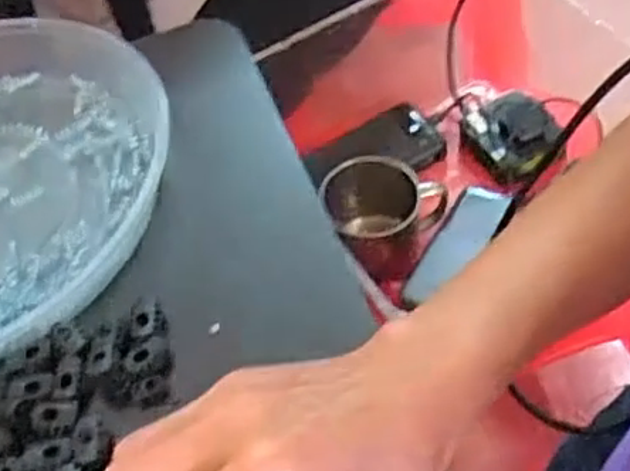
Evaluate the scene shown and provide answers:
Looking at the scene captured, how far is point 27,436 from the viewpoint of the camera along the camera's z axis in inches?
15.04

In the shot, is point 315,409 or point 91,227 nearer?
point 315,409

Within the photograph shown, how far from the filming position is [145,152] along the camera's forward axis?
47.4 centimetres

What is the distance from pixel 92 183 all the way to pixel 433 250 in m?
0.33

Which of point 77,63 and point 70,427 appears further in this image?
point 77,63

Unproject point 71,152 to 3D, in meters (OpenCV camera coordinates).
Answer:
(-0.141, -0.048, 0.487)

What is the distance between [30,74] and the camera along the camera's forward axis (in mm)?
526

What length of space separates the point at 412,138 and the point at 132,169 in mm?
418

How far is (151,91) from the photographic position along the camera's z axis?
0.48 metres

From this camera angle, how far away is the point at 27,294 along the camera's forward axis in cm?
42.8

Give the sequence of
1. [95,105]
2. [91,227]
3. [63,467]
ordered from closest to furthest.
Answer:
[63,467], [91,227], [95,105]

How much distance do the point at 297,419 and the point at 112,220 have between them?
0.21 m

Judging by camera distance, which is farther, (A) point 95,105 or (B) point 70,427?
(A) point 95,105

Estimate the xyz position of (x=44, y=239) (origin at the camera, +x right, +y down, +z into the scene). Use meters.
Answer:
(-0.144, 0.002, 0.449)

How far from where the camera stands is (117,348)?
40.1 cm

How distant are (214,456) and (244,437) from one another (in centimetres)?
1.1

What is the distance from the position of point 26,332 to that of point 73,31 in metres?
0.20

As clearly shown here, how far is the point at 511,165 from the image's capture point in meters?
0.76

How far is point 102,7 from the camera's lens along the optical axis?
25.45 inches

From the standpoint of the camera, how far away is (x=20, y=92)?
52.6cm

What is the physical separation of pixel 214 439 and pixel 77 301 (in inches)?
6.99

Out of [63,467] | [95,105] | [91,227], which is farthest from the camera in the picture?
[95,105]

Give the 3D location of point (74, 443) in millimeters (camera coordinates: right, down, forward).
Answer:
(-107, 92, 379)
